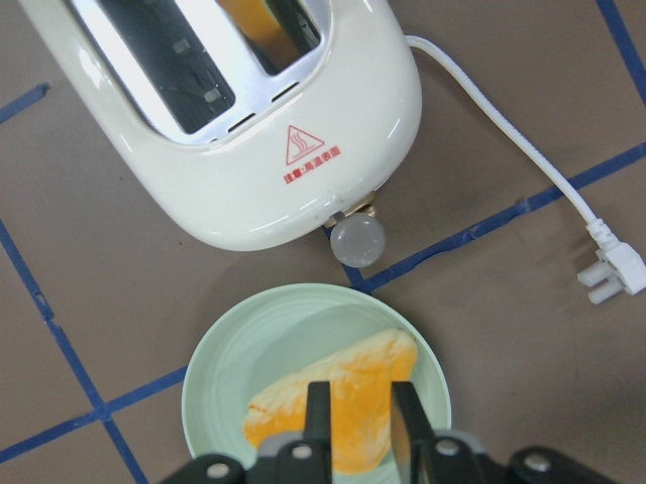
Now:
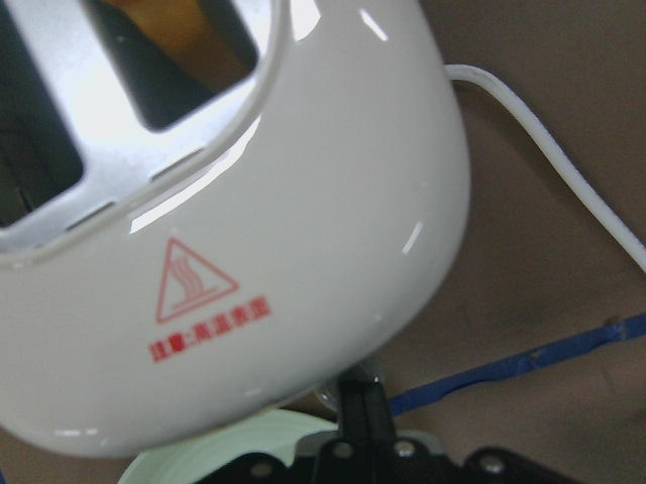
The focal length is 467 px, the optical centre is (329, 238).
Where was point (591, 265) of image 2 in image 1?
[503, 165]
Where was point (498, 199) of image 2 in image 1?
[439, 127]
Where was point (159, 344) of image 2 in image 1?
[288, 175]
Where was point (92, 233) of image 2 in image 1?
[248, 127]
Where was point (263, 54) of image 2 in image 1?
[324, 36]
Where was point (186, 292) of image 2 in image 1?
[299, 149]
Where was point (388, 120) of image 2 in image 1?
[384, 61]
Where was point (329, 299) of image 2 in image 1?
[366, 145]
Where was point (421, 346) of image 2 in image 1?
[397, 234]
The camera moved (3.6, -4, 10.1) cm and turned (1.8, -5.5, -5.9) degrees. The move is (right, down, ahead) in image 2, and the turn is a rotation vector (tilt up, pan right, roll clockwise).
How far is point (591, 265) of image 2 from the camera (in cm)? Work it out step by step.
Same point in image 1: (503, 165)
Lens distortion: small
With the camera's turn undone = (503, 165) rotated by (-1.8, 5.5, 5.9) degrees = (561, 198)
Disparity in y = 198 − 265 = -67 px
Pixels from centre = 198 − 238 = -40 px
Depth = (focal length × move down − pixels from centre × move ahead) ÷ disparity = (467 × (-4) − (-40) × 10.1) ÷ (-67) = (-1868 − (-404)) ÷ (-67) = -1464 ÷ (-67) = 21.9 cm
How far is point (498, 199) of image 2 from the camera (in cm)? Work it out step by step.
Same point in image 1: (439, 127)
Lens distortion: small
With the camera's turn undone = (439, 127) rotated by (-1.8, 5.5, 5.9) degrees = (497, 154)
Disparity in y = 154 − 199 = -45 px
Pixels from centre = 154 − 238 = -84 px
Depth = (focal length × move down − pixels from centre × move ahead) ÷ disparity = (467 × (-4) − (-84) × 10.1) ÷ (-45) = (-1868 − (-848.4)) ÷ (-45) = -1019.6 ÷ (-45) = 22.7 cm
